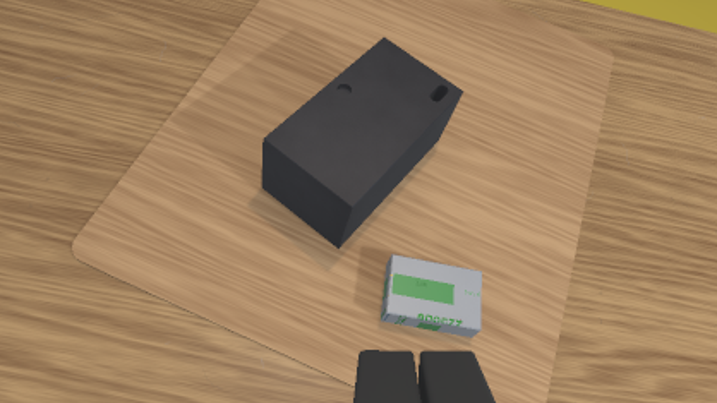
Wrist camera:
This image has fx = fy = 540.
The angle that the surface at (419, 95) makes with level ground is 0°.
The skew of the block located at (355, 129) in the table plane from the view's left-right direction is 52°.
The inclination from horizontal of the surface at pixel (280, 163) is 89°.
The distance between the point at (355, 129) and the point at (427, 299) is 12 cm.
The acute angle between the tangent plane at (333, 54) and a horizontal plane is 0°.
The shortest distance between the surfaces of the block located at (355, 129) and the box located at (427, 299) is 3 cm.
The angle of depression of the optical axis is 59°.
